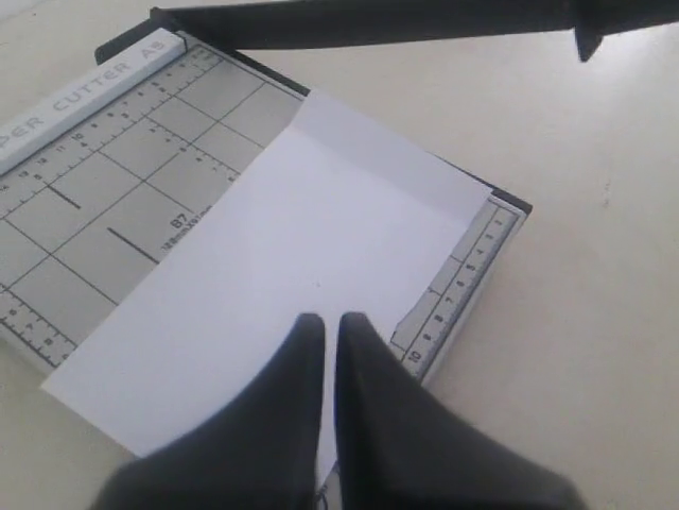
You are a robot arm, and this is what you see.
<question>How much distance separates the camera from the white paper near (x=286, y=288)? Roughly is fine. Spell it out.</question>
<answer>Twenty-one centimetres.</answer>
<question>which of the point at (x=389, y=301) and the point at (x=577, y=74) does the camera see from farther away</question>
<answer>The point at (x=577, y=74).</answer>
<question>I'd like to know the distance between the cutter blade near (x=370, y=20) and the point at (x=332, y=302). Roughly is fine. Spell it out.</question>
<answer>Twelve centimetres.</answer>
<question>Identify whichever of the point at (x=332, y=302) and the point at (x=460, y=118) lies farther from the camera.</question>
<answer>The point at (x=460, y=118).</answer>
